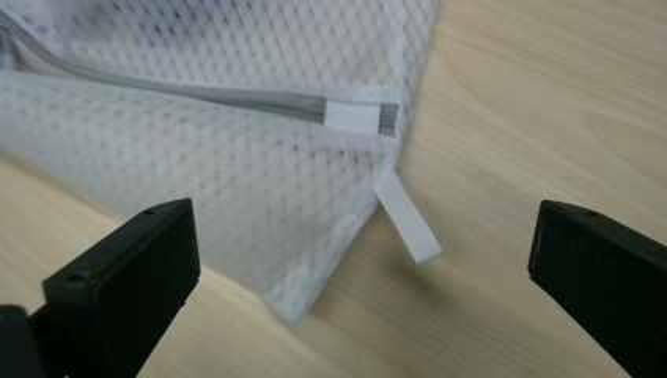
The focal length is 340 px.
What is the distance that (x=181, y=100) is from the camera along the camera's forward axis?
0.536 ft

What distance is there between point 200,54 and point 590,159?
18.8 centimetres

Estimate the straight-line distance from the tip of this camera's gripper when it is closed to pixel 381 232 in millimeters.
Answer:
41

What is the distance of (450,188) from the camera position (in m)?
0.151

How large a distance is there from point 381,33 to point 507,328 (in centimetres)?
14.0

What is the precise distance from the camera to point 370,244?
0.488 feet

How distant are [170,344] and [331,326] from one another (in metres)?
0.069

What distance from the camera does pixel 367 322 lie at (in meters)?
0.141

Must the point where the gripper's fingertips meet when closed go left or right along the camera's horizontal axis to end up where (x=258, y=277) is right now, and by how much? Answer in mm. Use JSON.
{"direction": "left", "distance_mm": 42}

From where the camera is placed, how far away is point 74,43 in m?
0.176

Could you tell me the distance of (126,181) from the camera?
15.8 cm

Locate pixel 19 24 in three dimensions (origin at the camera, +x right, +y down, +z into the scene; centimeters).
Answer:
(-16.2, -8.5, 17.7)

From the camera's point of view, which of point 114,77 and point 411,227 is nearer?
point 411,227

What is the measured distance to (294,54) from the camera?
0.165 metres

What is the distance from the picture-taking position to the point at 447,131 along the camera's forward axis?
15.6 centimetres

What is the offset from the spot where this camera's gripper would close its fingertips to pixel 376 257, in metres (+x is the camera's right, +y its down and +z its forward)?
(0.010, 0.023, 0.035)

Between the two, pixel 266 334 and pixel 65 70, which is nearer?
pixel 266 334

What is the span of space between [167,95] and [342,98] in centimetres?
8.5

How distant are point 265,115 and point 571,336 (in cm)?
15.7

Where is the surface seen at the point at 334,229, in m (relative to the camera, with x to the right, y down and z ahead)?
(0.001, 0.017, 0.146)

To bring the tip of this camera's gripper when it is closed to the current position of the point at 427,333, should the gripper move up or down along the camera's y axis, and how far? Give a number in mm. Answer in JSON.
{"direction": "down", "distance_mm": 52}

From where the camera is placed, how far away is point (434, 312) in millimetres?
140

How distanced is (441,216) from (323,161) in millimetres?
56

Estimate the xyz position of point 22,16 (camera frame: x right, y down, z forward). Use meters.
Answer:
(-0.160, -0.089, 0.176)
